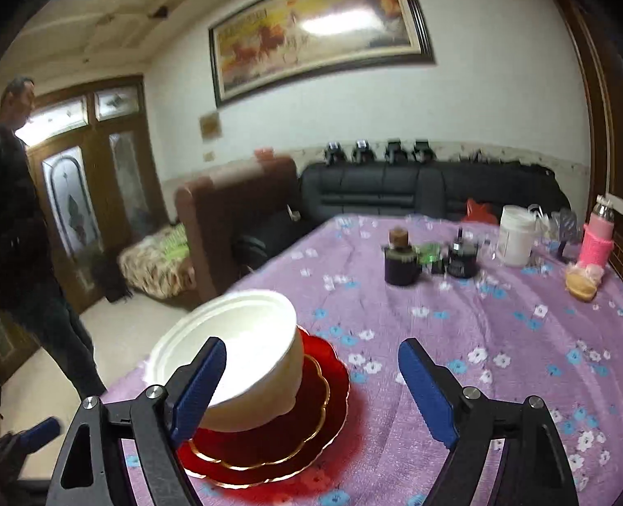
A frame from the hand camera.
### Distance from camera to point x=449, y=230: does it exceed 4 feet? Write 1 for yes and 0 for no.
0

### Which is further off, point x=499, y=134 or point x=113, y=349? Reply in plain English.
As for point x=499, y=134 and point x=113, y=349, the farther away is point x=113, y=349.

### Which one is farther, camera-wise: point x=353, y=466 or point x=156, y=197? Reply in plain English.
Looking at point x=353, y=466 and point x=156, y=197, the one further back is point x=156, y=197.

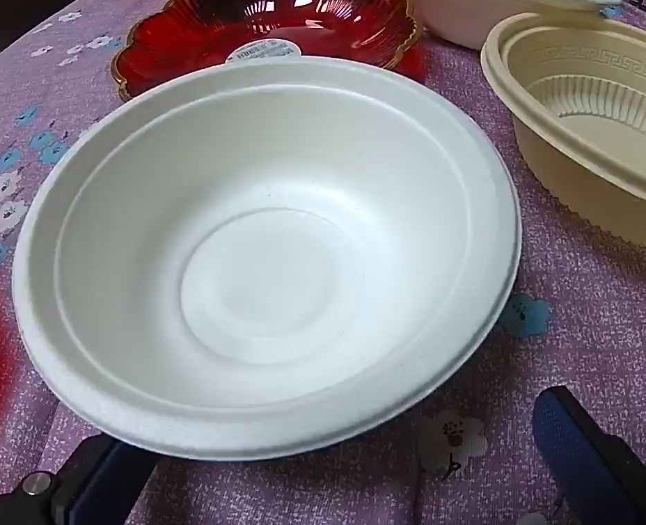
### Distance from camera to point x=423, y=505: does it exceed 0.2 feet? Write 1 for yes and 0 for no.
1

### Which is further off, point x=486, y=480 or point x=275, y=0? Reply in plain English.
As for point x=486, y=480 and point x=275, y=0, the farther away is point x=275, y=0.

### Which one is farther, camera-wise: point x=91, y=212 or point x=92, y=455? Reply in plain English.
Looking at point x=91, y=212 and point x=92, y=455, the one further back is point x=91, y=212.

